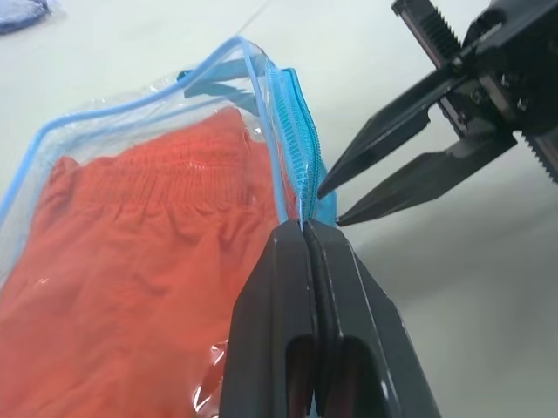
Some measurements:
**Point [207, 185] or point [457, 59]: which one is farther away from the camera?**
Point [207, 185].

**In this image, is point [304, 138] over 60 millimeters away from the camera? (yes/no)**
Yes.

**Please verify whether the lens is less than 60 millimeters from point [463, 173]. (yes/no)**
No.

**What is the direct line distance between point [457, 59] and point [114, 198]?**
168 millimeters.

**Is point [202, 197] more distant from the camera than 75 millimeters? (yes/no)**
Yes.

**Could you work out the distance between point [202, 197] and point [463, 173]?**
116 millimeters.

